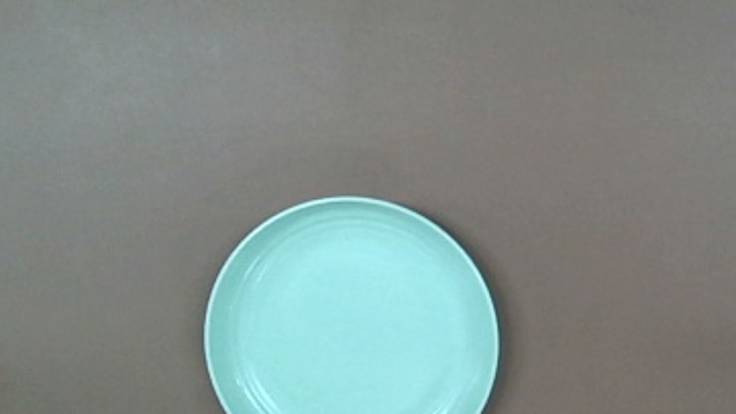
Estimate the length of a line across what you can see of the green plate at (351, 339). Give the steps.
Physical size ≈ 20.0 cm
Edges: (204, 340), (500, 340)
Size in the image = 500 − 204 = 296 px
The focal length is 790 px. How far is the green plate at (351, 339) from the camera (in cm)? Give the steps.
Distance = focal length × physical size / size in the image = 790 × 20.0 / 296 = 53.4 cm
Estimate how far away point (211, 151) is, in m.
0.539
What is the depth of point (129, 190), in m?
0.545
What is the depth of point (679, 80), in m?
0.523
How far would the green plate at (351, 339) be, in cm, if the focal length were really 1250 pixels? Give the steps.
Distance = focal length × physical size / size in the image = 1250 × 20.0 / 296 = 84.5 cm
